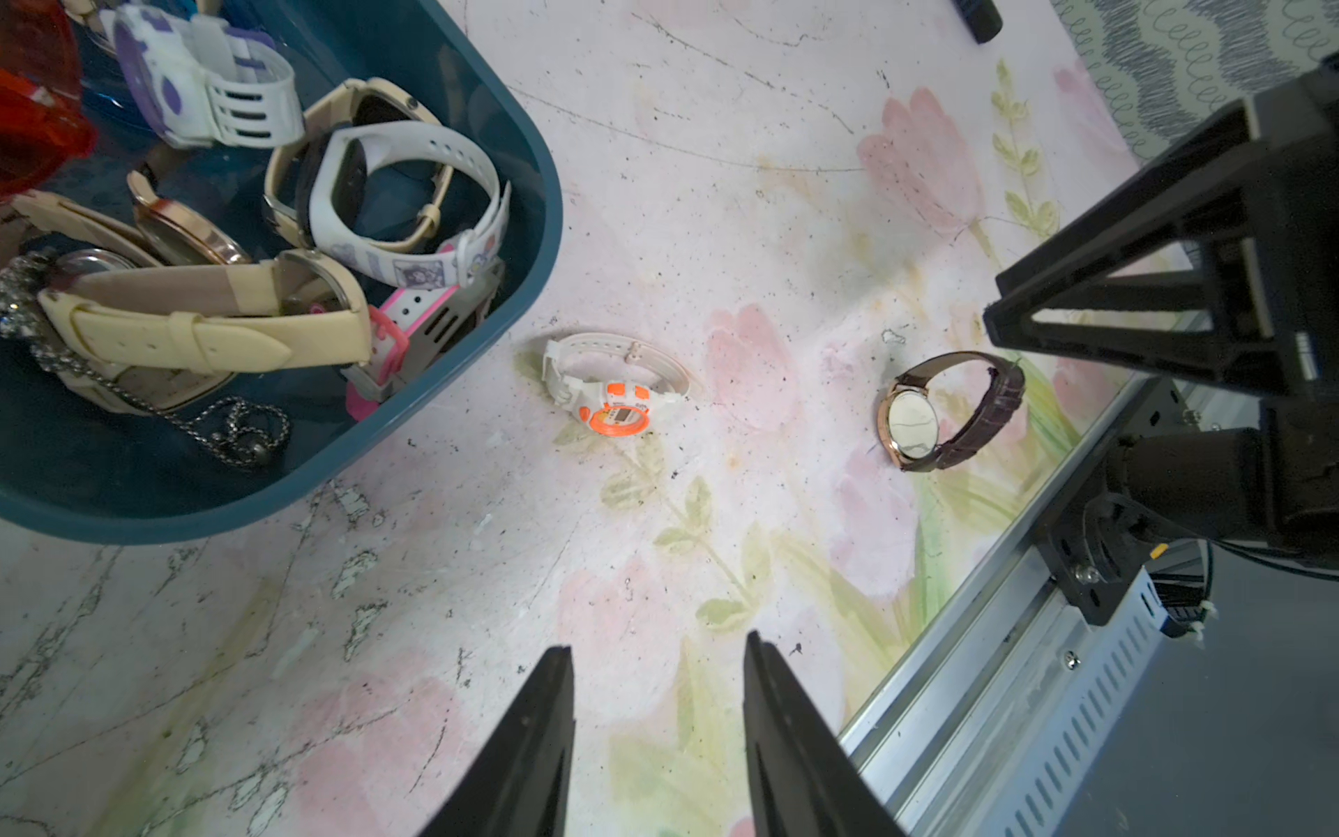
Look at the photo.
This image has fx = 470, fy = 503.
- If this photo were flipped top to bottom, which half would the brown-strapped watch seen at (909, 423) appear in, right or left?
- right
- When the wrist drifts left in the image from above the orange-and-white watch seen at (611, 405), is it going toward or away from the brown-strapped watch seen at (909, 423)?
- away from
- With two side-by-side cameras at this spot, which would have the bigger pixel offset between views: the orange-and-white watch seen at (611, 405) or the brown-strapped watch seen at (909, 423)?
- the orange-and-white watch
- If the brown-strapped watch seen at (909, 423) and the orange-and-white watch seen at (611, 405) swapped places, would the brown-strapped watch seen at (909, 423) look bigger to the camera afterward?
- yes
